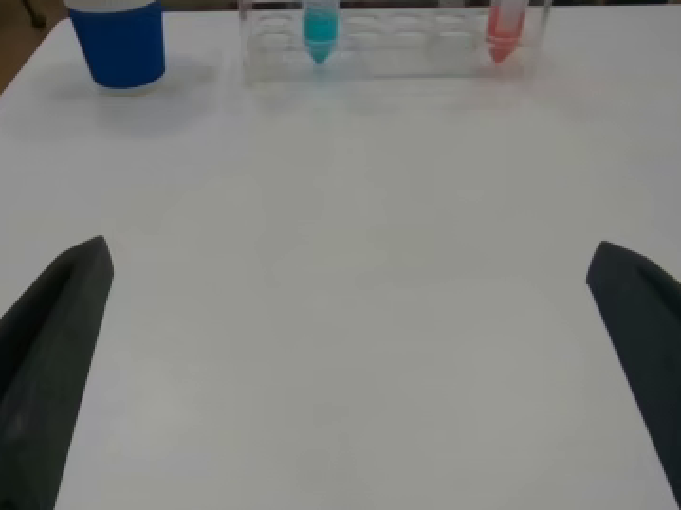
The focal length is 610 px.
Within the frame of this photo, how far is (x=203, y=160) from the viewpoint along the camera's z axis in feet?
1.360

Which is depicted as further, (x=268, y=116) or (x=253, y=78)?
(x=253, y=78)

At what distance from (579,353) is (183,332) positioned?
0.192 meters

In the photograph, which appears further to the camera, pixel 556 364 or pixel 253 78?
pixel 253 78

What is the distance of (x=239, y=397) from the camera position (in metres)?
0.270

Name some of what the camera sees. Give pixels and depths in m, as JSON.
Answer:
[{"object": "red tube", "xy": [509, 0], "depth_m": 0.480}]

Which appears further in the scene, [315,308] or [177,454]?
[315,308]

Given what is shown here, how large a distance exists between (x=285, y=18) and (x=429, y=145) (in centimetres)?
23.3

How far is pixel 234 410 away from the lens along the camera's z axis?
265 mm

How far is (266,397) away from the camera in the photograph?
0.889 feet

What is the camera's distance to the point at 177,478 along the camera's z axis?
0.785ft

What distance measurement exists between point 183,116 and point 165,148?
0.047 meters

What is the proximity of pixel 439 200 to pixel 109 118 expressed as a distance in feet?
0.832

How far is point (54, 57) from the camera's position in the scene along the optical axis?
0.533 metres

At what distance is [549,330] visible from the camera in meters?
0.308

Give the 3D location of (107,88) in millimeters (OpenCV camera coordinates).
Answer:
(-189, -135, 491)

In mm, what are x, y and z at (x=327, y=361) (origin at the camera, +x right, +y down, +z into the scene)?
(-7, 50, 287)

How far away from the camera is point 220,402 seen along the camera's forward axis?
26.7 centimetres
